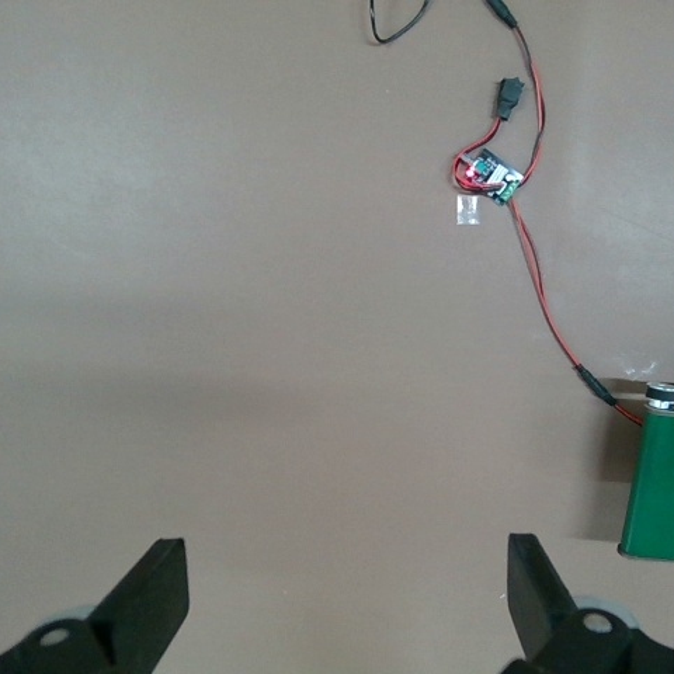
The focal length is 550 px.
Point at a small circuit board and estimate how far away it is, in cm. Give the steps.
Position in the image: (487, 169)
Edges: (472, 159), (512, 191)
Apparent size = √((512 − 472)² + (191 − 159)²) = 51 px
True size ≈ 5.1 cm
Distance from the camera = focal length × true size ÷ apparent size = 550 × 5.1 ÷ 51 = 55.0 cm
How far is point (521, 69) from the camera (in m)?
0.531
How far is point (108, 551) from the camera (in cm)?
60.9
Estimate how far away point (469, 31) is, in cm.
52.4
